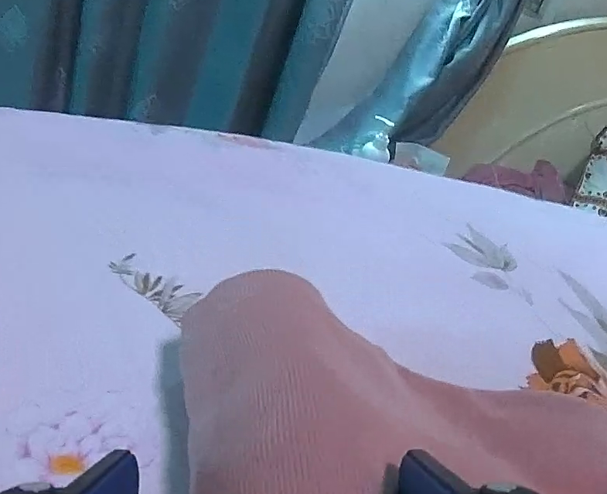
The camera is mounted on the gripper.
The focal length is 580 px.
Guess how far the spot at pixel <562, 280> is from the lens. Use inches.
Approximately 16.1 in
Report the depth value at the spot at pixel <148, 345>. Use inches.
Approximately 9.5 in
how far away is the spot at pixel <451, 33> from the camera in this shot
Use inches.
Approximately 46.0 in
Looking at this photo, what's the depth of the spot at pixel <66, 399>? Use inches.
Approximately 8.0 in
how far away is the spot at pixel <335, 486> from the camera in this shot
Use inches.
Approximately 5.2 in
